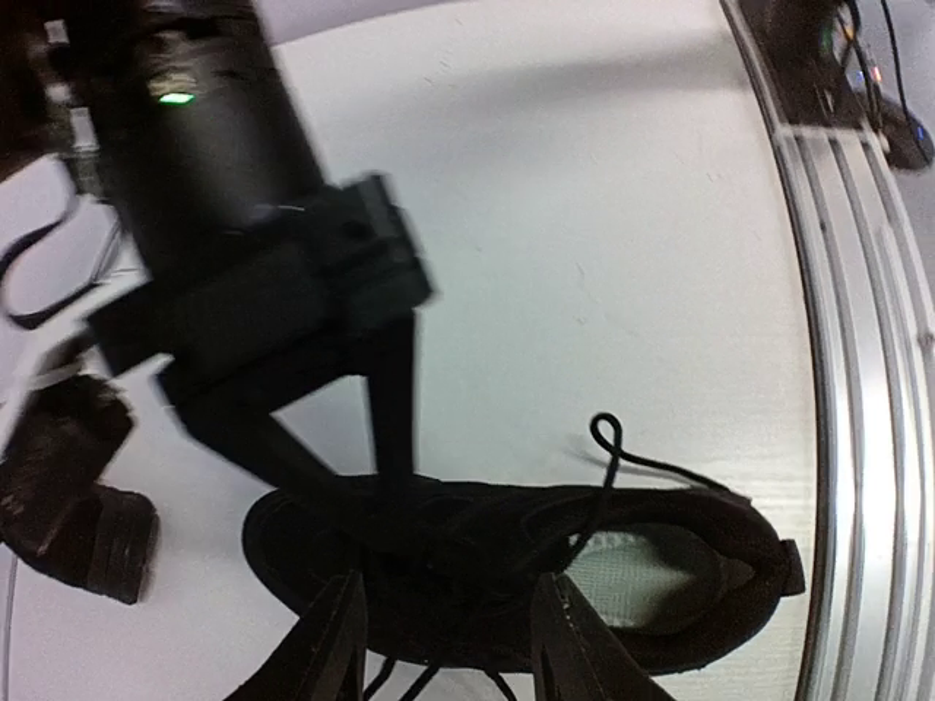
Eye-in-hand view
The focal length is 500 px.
distance from camera to the shoe seen at (682, 568):
184 mm.
the shoe seen at (682, 568) lateral offset:
98 mm right.
